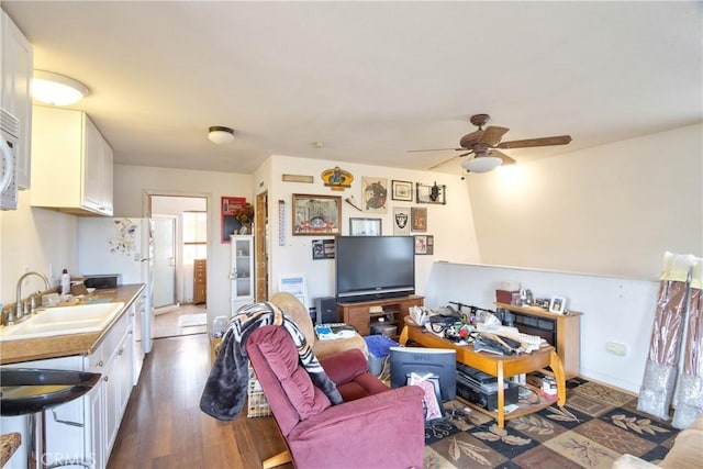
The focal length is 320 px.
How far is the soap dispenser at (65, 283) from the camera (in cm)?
291.0
